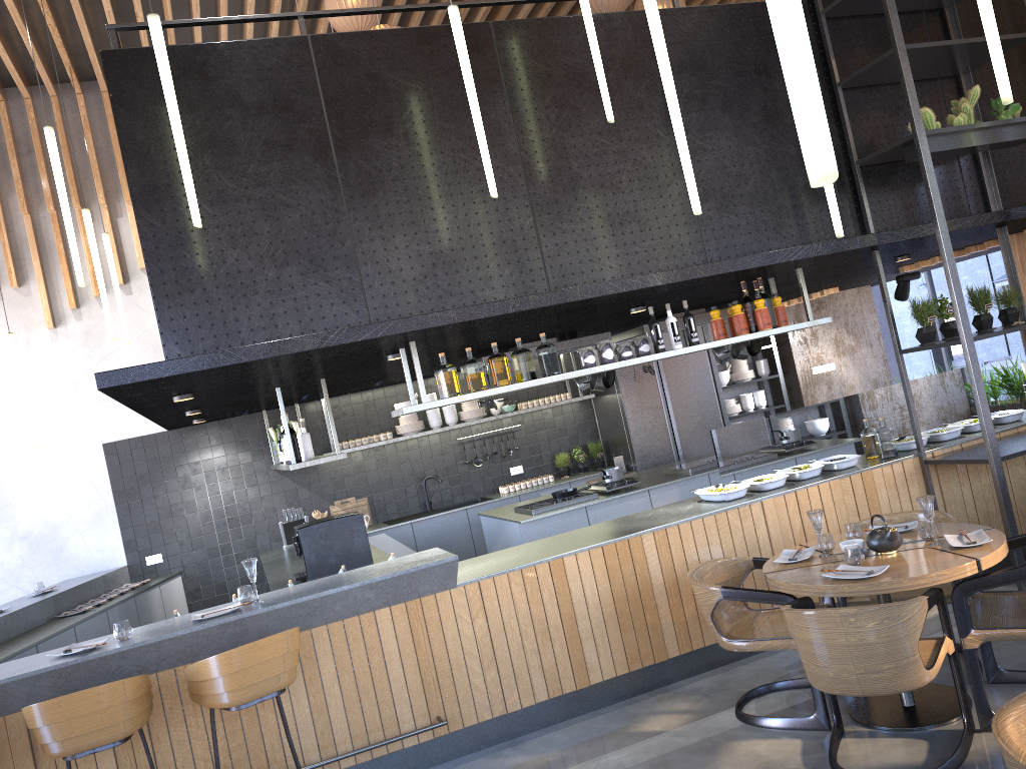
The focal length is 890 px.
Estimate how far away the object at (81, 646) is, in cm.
432.2
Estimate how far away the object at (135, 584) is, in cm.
832.3
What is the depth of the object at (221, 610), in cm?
450.8
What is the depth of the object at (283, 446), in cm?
712.4
